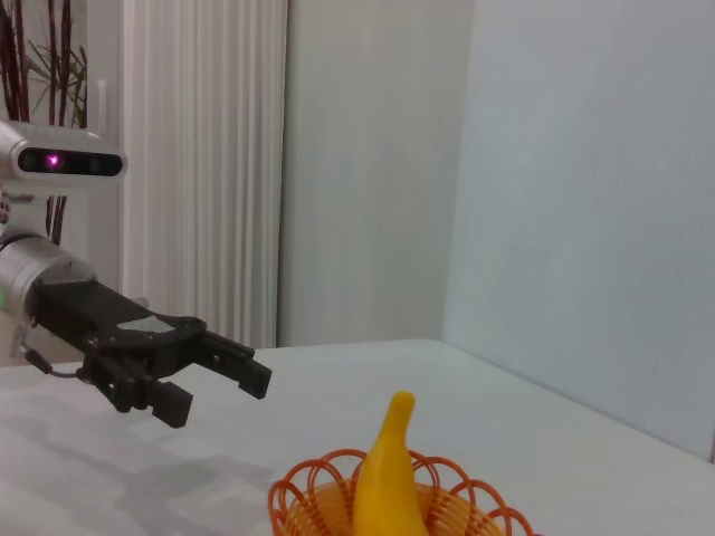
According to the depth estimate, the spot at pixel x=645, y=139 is 0.628 meters from the camera.
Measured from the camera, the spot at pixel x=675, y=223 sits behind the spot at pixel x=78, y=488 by 0.160 meters.
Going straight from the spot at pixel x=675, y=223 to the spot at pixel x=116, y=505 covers 0.500 meters.
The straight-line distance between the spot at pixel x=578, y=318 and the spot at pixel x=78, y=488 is 0.483 meters.
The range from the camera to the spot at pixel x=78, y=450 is 0.498 meters.
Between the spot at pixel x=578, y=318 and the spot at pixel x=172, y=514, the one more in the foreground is the spot at pixel x=172, y=514.
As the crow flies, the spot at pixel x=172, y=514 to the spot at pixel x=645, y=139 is 0.508 meters.
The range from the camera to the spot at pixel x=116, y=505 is 0.424 meters.
